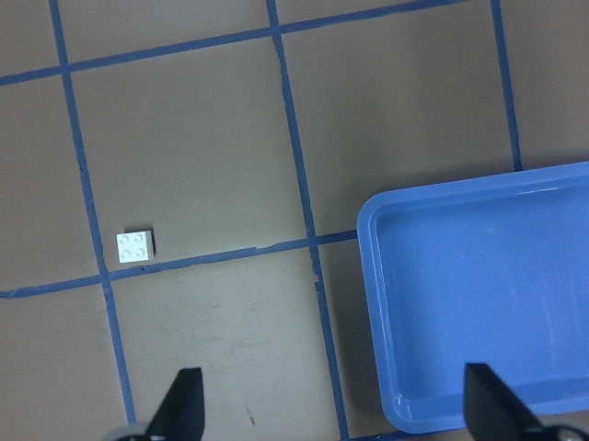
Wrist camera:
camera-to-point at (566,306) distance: 49.3cm.
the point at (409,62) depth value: 45.7cm.
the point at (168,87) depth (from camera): 46.9cm.
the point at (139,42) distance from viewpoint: 46.2cm.
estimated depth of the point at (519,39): 45.4cm.
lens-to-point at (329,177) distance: 48.0cm.
